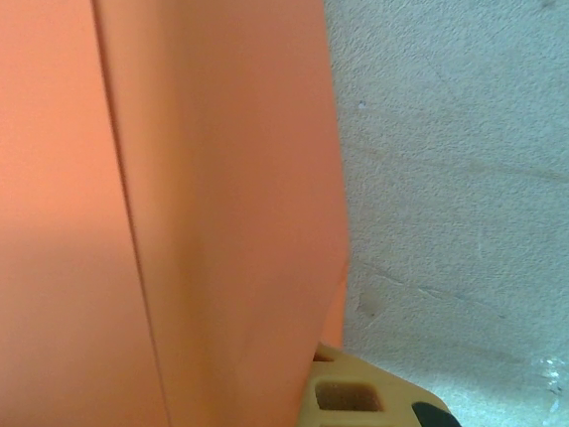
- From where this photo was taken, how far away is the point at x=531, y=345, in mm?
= 91
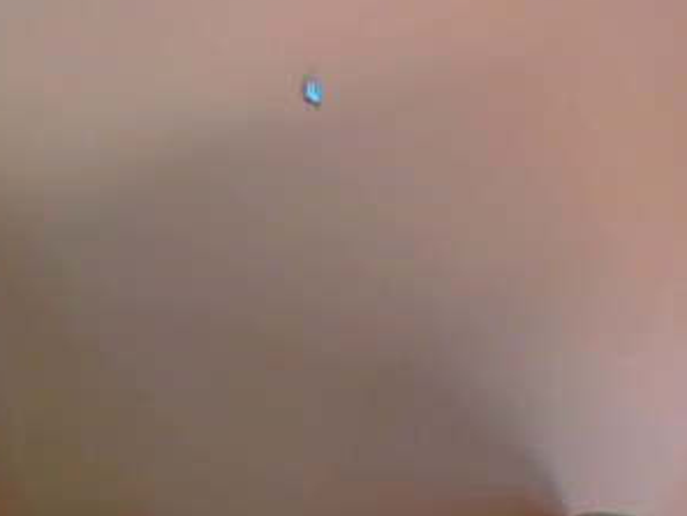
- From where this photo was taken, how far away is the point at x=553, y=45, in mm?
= 113
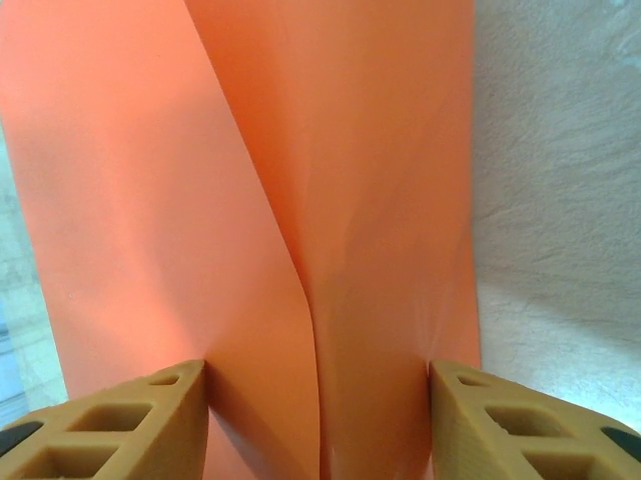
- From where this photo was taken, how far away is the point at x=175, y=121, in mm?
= 93
